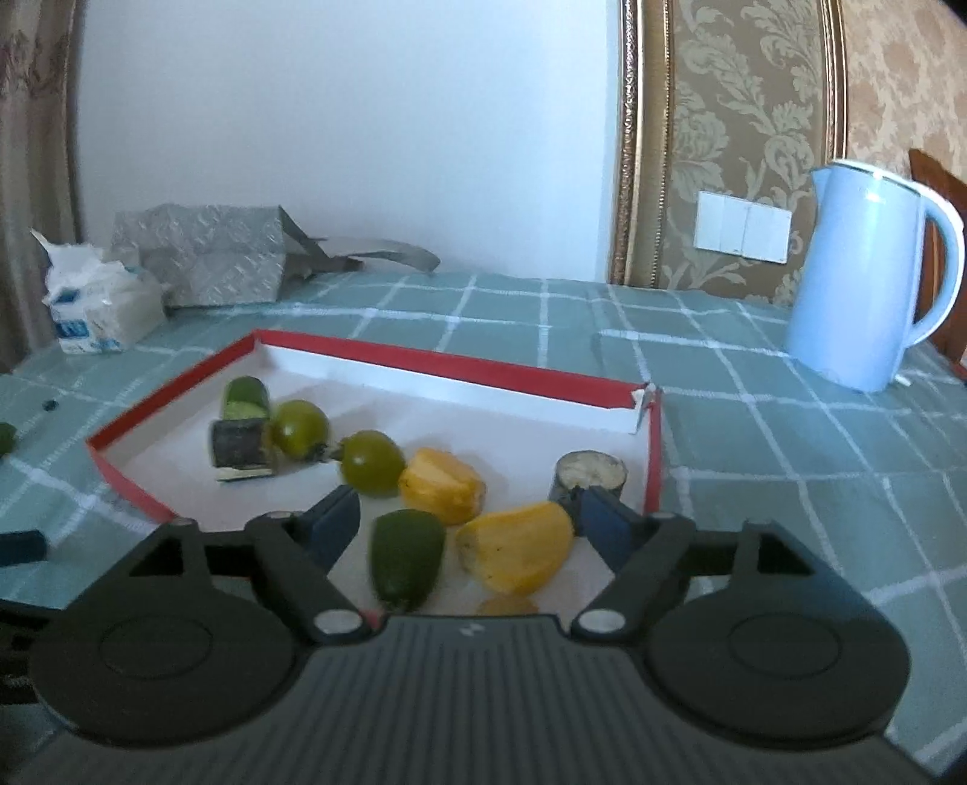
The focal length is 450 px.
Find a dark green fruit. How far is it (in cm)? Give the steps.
Location: (408, 541)
Edges: (368, 555), (440, 567)
Apparent size = √((440 − 368)² + (567 − 555)²) = 73 px
Real size ≈ 2.9 cm
Depth = focal length × real size ÷ apparent size = 450 × 2.9 ÷ 73 = 17.9 cm
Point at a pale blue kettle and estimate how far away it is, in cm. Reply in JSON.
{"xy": [851, 322], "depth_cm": 33.3}
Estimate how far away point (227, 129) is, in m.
0.67
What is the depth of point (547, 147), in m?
0.64
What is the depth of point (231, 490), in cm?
22.9
